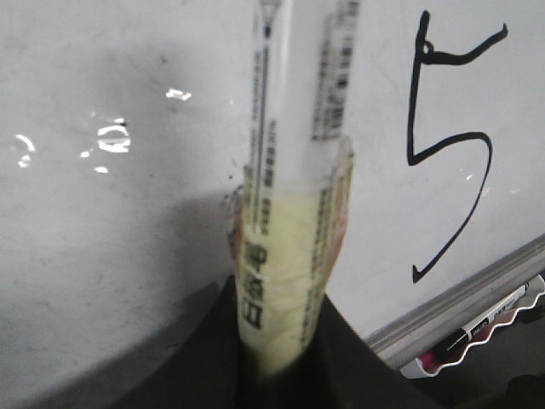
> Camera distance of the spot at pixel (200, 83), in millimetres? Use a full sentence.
The spot at pixel (200, 83) has a depth from the camera of 97 mm.
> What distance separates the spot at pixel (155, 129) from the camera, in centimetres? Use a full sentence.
The spot at pixel (155, 129) has a depth from the camera of 9.3 cm.
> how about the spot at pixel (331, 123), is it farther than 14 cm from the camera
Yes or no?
no
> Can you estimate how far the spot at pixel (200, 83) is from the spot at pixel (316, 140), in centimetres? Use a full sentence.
The spot at pixel (316, 140) and the spot at pixel (200, 83) are 4.6 cm apart.
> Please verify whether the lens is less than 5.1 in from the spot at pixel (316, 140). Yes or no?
yes
